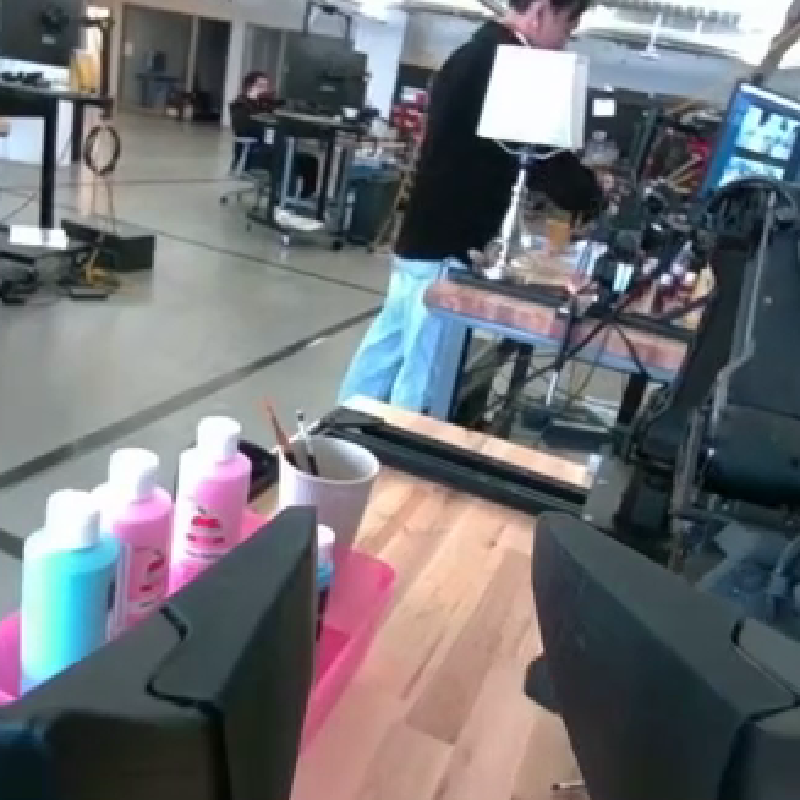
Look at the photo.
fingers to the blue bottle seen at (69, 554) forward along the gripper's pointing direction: 0.269 meters
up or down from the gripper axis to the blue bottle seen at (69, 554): down
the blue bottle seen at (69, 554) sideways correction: 0.163 meters to the left
